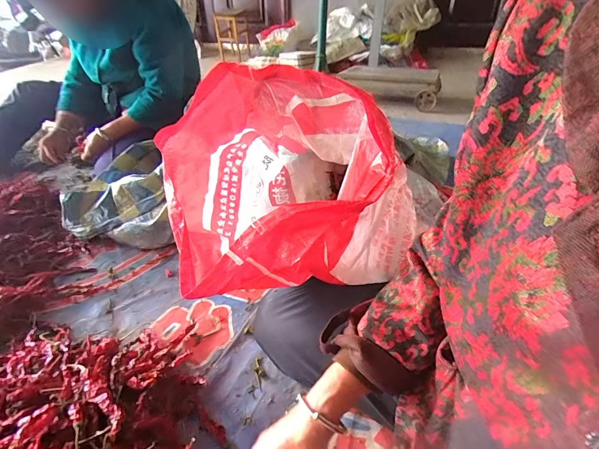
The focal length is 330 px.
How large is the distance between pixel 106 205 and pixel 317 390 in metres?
0.704

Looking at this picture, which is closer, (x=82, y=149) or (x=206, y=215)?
(x=206, y=215)

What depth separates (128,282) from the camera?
0.705 m

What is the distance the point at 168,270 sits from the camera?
2.385ft

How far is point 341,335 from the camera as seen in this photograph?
1.201 feet

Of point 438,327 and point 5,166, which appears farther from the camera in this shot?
point 5,166

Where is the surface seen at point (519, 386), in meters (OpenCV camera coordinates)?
(0.124, 0.091, 0.187)

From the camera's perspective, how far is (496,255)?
0.668 ft

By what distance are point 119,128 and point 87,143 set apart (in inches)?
3.98

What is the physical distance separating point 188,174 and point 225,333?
287 millimetres

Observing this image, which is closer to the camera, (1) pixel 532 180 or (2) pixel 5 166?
(1) pixel 532 180

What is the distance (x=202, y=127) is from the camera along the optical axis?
0.547 m

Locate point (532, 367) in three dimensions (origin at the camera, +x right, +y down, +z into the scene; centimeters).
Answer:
(12.8, 7.8, 18.2)

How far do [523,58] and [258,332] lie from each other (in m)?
0.473

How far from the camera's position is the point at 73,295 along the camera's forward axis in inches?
26.26

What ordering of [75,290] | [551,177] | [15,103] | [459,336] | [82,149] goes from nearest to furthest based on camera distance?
[551,177], [459,336], [75,290], [82,149], [15,103]

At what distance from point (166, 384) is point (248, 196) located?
0.357 m

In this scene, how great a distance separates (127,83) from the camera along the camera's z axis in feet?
3.560

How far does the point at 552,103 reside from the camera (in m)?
0.188

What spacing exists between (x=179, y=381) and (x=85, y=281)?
1.161 ft

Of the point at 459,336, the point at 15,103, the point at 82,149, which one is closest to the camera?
the point at 459,336

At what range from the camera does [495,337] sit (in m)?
0.204

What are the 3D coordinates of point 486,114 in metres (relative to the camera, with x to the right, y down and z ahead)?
(0.117, -0.069, 0.209)
